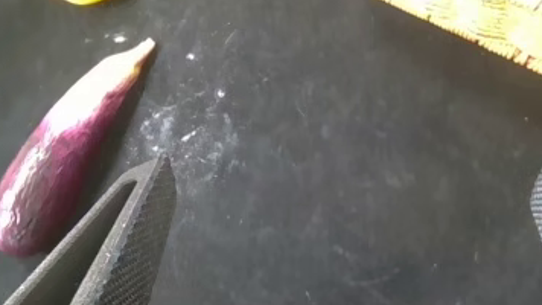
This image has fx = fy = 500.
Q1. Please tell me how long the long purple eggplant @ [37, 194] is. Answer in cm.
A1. 14.5 centimetres

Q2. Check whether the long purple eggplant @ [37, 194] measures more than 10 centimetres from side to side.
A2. no

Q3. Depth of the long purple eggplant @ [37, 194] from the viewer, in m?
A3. 0.323 metres

